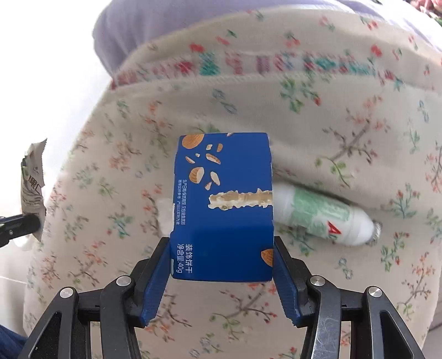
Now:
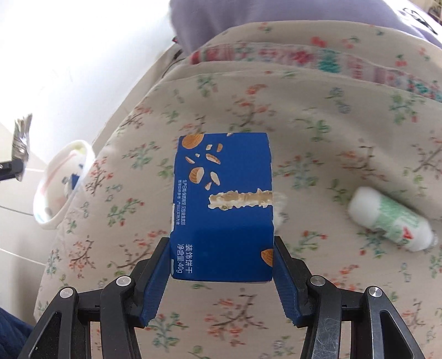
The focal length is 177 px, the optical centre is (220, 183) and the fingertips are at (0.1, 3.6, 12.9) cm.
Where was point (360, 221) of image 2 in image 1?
[277, 219]
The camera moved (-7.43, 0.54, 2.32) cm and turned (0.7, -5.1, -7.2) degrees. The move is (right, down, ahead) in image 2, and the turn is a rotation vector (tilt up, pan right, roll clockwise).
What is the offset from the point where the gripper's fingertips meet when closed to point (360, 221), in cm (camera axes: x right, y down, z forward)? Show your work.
Same point in image 1: (277, 219)
Lens distortion: too large to triangulate
Depth ≈ 13.5 cm
Right of the camera ≈ 14.2 cm
Down from the camera ≈ 3.9 cm
Offset = (right, down, depth) - fingertips = (14.2, 3.9, 13.5) - (0.1, 3.6, 12.9) = (14.1, 0.3, 0.6) cm
Between the fingers? no
